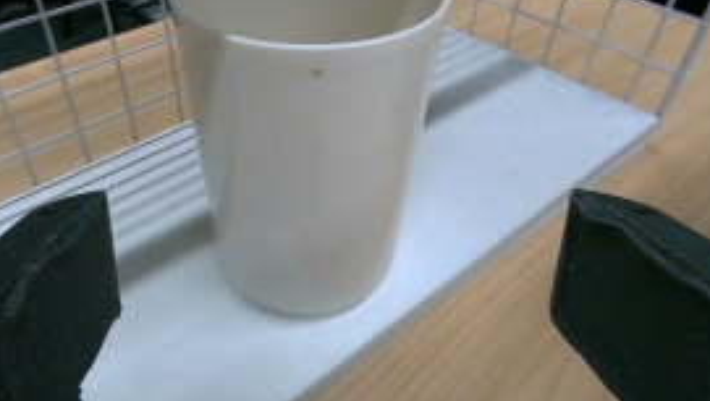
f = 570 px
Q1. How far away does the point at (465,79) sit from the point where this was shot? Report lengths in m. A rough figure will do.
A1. Around 0.34m.

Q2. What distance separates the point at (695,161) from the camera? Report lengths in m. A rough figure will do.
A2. Approximately 0.32m.

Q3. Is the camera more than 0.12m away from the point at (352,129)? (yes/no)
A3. Yes.

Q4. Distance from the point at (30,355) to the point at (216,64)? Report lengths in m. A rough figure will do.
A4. Approximately 0.09m.

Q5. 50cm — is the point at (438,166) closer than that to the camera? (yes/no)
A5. Yes.

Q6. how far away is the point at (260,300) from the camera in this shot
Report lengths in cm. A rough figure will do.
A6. The depth is 20cm.

